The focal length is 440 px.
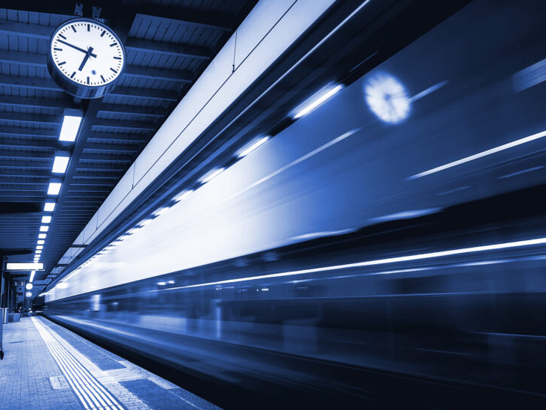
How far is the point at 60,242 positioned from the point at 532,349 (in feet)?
80.8

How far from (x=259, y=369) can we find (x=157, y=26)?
444cm

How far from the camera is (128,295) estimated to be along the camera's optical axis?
6.93 m

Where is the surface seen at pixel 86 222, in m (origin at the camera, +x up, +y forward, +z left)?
(-0.70, 17.42, 7.43)

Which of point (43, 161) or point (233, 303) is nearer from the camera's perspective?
point (233, 303)

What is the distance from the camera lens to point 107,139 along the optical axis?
898 cm

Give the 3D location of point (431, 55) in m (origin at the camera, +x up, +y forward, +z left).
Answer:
(0.65, 1.90, -0.69)

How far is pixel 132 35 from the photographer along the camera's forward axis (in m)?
5.67

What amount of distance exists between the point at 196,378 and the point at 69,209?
1280 cm

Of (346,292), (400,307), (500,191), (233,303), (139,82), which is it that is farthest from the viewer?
(139,82)

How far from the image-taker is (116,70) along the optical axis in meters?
4.85

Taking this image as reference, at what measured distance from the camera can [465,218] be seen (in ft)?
5.31

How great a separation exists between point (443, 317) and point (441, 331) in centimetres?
5

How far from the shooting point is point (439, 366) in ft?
5.45

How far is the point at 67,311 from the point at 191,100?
49.4 feet

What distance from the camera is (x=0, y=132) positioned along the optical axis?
28.3 feet

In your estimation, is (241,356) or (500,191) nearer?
(500,191)

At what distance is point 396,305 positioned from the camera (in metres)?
1.87

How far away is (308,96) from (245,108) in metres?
0.93

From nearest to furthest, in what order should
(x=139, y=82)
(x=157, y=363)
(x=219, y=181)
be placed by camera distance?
(x=219, y=181) → (x=157, y=363) → (x=139, y=82)

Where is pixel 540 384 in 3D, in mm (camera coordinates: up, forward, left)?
(-547, 1324, -818)

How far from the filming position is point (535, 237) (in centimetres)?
139

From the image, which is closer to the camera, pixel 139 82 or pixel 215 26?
pixel 215 26
